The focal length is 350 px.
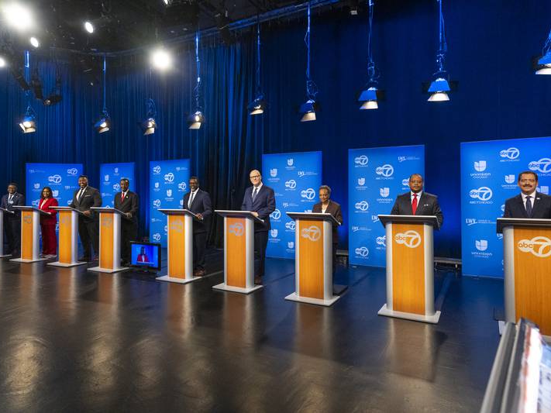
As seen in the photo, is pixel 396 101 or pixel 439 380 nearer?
pixel 439 380

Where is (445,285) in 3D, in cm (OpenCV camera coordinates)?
(256, 119, 524)

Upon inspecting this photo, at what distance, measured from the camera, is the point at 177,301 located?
4438 millimetres

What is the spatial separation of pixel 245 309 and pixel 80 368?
182cm

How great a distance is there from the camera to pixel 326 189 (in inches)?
205

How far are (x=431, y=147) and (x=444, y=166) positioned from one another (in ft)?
1.43

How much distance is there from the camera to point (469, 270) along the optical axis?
5.90 m

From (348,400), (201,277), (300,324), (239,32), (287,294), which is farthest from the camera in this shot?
(239,32)

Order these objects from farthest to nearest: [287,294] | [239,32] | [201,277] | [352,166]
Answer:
[239,32]
[352,166]
[201,277]
[287,294]

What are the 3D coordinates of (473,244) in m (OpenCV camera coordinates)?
(3.35, 0.64, 5.88)

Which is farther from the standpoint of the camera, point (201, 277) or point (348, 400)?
point (201, 277)

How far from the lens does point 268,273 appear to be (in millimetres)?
6084

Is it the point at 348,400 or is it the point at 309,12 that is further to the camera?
the point at 309,12

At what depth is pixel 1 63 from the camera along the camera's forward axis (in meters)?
8.37

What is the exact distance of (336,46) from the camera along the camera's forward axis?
298 inches

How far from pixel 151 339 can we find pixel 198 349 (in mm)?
532

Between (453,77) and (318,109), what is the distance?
2.57 meters

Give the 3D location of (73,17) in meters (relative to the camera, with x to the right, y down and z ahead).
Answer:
(-4.33, -4.05, 7.52)

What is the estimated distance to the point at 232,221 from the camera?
4967mm

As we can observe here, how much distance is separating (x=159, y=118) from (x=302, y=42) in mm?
4609

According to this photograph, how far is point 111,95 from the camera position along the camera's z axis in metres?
10.8

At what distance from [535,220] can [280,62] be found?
6614 millimetres

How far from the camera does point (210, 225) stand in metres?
9.06
